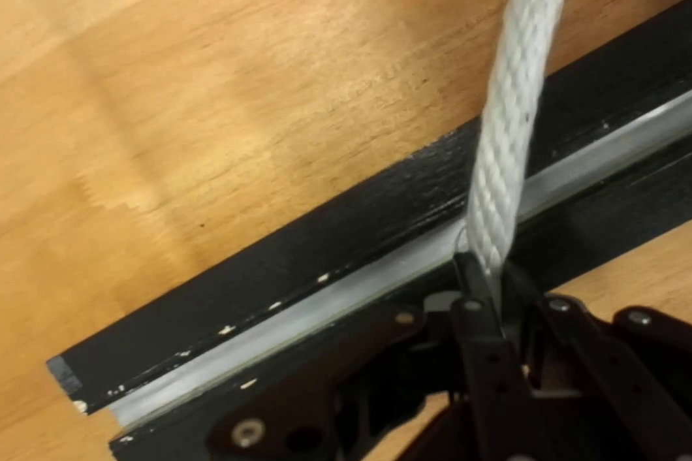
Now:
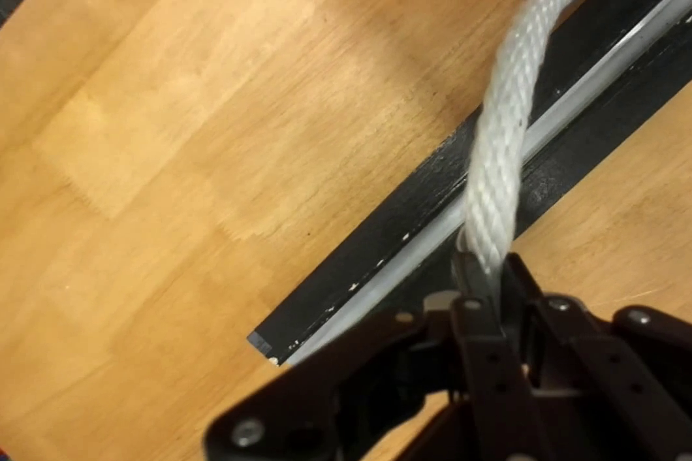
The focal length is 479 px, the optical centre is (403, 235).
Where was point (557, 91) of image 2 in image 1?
[605, 124]
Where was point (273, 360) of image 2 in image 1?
[80, 404]
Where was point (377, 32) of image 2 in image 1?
out of view
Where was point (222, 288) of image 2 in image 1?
[64, 266]
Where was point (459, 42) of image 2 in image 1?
[478, 19]
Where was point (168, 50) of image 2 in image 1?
out of view
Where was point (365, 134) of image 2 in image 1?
[314, 109]
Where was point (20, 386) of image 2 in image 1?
out of view
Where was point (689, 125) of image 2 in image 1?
out of view
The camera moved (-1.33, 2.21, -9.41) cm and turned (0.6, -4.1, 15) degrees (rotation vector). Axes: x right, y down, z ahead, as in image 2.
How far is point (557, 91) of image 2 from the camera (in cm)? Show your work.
Match in image 1: (605, 124)
Lens distortion: small
Without the rotation = (605, 124) rotated by (-0.6, 4.1, -15) degrees = (609, 72)
Disparity in x = 609 - 557 = 52 px
Pixels from centre = 609 - 403 = 206 px
Depth = (focal length * move right - pixels from centre * move ahead) / disparity = (479 * (-1.33) - 206 * (-9.41)) / 52 = (-637.07 - (-1938.46)) / 52 = 1301.39 / 52 = 25.0 cm
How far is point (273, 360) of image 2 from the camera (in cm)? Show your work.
Match in image 1: (80, 404)
Lens distortion: small
Without the rotation = (80, 404) rotated by (-0.6, 4.1, -15) degrees = (178, 474)
Disparity in y = 474 - 360 = 114 px
Pixels from centre = 474 - 235 = 239 px
Depth = (focal length * move down - pixels from centre * move ahead) / disparity = (479 * 2.21 - 239 * (-9.41)) / 114 = (1058.59 - (-2248.99)) / 114 = 3307.58 / 114 = 29.0 cm
